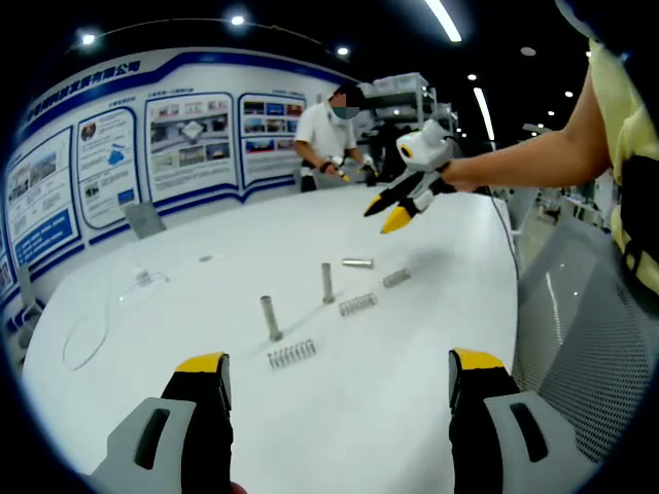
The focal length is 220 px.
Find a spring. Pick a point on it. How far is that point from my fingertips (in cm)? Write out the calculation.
Where the fingertips would meet: at (341, 355), depth ≈ 11.6 cm
Spring: at (355, 304), depth ≈ 29.9 cm
Ahead = object depth − fingertip depth = 29.9 − 11.6 = 18.3 cm
Right of the fingertips ≈ 2.5 cm
Down from the fingertips ≈ 1.3 cm
Distance = √(ahead² + right² + down²) = √(18.3² + 2.5² + 1.3²) = 18.5 cm
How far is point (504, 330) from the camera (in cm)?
21.0
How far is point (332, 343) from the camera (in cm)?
23.4
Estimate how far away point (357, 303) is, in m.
0.301
